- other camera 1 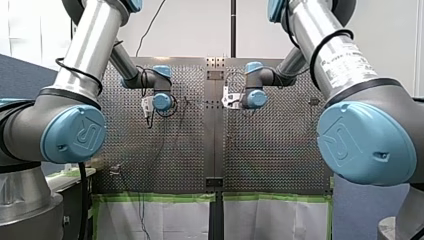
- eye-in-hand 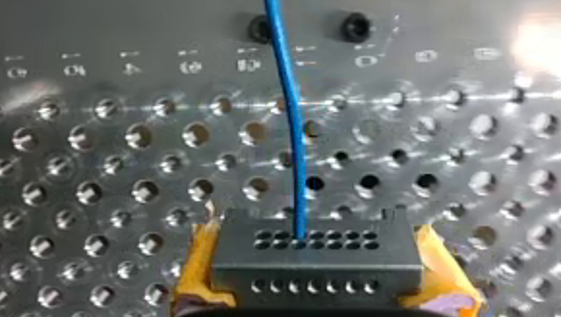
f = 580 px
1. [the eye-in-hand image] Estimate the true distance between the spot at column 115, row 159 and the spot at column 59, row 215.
The distance is about 1.2 inches.
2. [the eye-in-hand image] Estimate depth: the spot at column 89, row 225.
Looks like 8.5 inches.
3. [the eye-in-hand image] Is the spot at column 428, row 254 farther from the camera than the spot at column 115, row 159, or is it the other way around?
The spot at column 115, row 159 lies farther out.
